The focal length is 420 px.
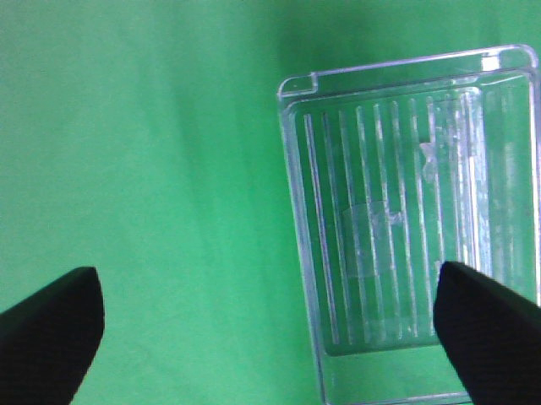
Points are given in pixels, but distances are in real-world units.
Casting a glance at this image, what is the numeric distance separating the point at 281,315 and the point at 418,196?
12.3 cm

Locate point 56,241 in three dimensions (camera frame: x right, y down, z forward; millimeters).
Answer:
(-142, 39, 281)

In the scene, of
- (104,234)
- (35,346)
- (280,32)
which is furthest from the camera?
(104,234)

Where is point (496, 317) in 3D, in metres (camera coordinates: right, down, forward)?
(0.051, 0.030, 0.094)

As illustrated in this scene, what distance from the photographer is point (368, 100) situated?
0.265 m

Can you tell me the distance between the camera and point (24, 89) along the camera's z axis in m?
0.265

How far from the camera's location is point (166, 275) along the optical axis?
285 millimetres

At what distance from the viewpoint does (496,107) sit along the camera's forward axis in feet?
0.861

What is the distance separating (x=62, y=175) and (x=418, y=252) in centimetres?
24.1

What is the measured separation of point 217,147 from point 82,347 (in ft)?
0.579

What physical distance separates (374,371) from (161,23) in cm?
27.4

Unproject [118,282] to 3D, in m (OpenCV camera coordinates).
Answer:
(-0.102, 0.067, 0.286)

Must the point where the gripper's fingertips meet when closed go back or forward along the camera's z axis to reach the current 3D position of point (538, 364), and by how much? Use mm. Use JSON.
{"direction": "back", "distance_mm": 40}

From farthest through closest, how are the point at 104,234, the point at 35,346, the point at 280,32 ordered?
the point at 104,234, the point at 280,32, the point at 35,346

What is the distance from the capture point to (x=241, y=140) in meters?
0.270

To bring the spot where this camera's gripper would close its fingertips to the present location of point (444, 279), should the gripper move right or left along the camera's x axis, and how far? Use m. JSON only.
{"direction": "right", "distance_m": 0.049}

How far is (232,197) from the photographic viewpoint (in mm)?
276

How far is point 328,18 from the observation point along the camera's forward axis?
0.258 metres

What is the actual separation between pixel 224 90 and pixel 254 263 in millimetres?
117

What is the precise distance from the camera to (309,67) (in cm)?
26.3

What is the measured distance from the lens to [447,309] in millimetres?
115

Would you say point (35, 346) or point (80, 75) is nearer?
point (35, 346)

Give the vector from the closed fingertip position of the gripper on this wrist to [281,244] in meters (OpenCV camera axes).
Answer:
(0.009, 0.009, 0.161)

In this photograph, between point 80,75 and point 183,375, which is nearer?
point 80,75

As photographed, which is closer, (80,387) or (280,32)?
(280,32)

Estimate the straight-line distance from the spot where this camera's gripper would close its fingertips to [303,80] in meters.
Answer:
0.139

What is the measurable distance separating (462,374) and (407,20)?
0.215m
